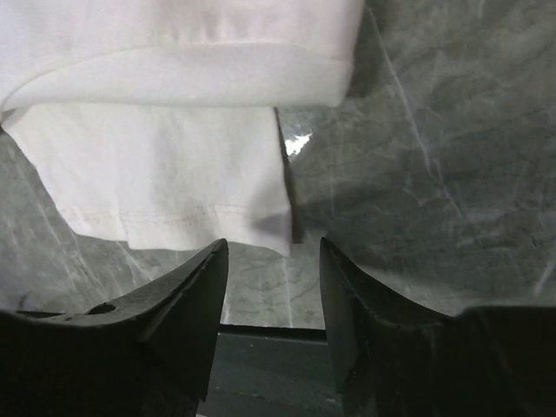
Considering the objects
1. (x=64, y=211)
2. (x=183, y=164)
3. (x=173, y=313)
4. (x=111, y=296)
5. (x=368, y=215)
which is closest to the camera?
(x=173, y=313)

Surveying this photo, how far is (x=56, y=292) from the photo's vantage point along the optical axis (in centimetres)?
34.6

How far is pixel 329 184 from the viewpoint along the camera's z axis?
0.434 ft

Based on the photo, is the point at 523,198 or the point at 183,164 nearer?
the point at 523,198

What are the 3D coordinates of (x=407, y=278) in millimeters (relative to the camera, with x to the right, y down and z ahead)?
(50, 30, 140)

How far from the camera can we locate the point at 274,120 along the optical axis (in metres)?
0.128

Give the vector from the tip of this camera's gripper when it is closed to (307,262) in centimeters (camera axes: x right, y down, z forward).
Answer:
(1.6, 0.8, 1.1)

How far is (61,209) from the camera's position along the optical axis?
9.01 inches

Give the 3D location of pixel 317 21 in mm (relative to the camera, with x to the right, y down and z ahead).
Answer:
(9, -50, 92)

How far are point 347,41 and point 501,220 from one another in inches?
2.97

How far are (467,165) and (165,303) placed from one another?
3.80 inches

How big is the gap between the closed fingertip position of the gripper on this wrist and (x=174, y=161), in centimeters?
6.2

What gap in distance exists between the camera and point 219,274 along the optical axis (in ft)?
0.430

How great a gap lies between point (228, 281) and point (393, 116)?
0.134 metres

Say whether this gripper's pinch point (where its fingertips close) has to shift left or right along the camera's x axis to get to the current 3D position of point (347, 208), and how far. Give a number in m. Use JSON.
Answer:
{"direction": "right", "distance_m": 0.030}

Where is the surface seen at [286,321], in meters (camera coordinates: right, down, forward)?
(0.001, 0.066, 0.194)

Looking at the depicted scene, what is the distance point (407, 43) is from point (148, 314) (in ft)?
0.318

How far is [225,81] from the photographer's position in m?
0.108

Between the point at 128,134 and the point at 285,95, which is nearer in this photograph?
the point at 285,95

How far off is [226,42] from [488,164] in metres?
0.090

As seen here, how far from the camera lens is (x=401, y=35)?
95 millimetres

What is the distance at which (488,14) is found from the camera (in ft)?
0.278

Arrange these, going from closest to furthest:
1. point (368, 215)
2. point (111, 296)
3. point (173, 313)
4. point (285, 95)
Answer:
point (173, 313), point (285, 95), point (368, 215), point (111, 296)

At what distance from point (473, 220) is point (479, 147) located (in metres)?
0.026

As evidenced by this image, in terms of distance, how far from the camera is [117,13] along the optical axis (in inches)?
4.57

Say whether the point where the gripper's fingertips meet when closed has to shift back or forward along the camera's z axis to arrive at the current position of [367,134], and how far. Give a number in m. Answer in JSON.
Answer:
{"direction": "back", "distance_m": 0.034}

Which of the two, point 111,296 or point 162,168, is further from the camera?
point 111,296
